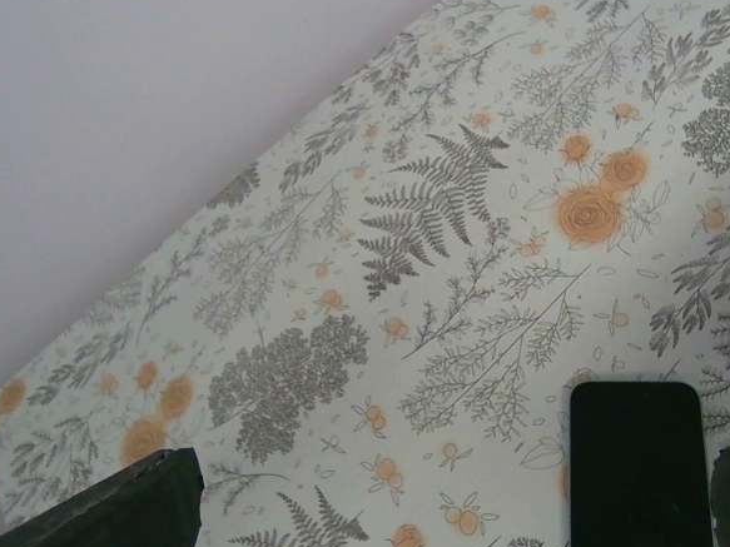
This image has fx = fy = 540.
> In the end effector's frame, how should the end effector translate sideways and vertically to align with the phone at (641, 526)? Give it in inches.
3.9 in to the right / 6.4 in down.
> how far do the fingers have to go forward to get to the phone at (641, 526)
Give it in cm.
Approx. 13.0 cm.
